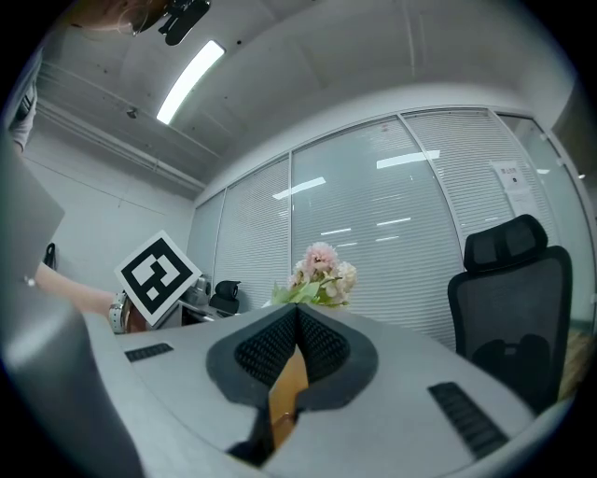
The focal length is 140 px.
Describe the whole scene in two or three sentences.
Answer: A gripper with dark, textured inner pads is in the foreground of a fisheye view of an office-like room. Beyond it are pink and cream flowers, glass partitions with blinds, and a black mesh chair on the right. On the left, a person's arm is visible near a square black-and-white marker, and a long ceiling light shines above.
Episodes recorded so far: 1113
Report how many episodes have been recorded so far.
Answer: 1113 episodes
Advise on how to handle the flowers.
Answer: Hold them gently by the stems or base so the petals aren't crushed.
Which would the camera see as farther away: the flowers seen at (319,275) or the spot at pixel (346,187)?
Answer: The spot at pixel (346,187).
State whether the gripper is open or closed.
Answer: Closed, at least at the tips
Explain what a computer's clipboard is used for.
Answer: It temporarily holds copied or cut content so that it can be pasted elsewhere.
